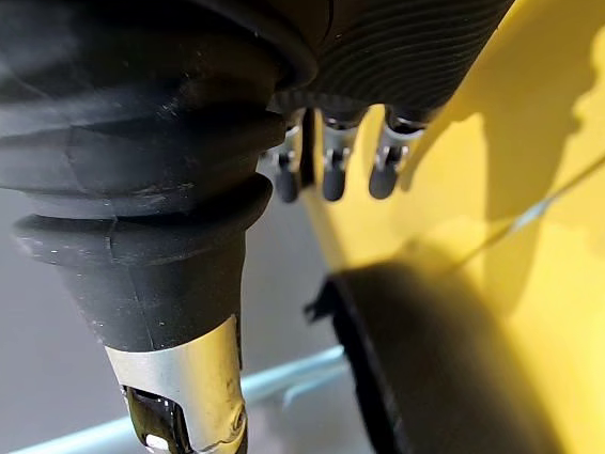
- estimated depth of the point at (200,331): 7.8 cm
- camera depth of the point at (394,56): 8.2 cm
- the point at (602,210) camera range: 16.4 cm
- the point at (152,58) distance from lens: 4.7 cm
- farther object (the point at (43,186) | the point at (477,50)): The point at (477,50)
